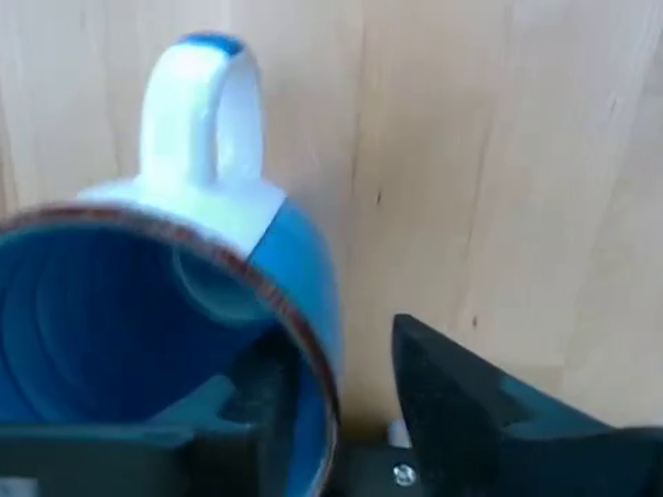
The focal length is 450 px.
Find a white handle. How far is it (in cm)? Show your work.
Position in the image: (202, 138)
Endpoints: (201, 33), (201, 184)
Apparent size = 184 - 33 = 151 px
Real size ≈ 3.2 cm
Depth = focal length · real size / apparent size = 450 · 3.2 / 151 = 9.5 cm
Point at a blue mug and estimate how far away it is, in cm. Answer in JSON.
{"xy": [102, 298], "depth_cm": 12.3}
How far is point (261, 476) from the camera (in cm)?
6.2
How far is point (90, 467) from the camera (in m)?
0.036
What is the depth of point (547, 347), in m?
0.179
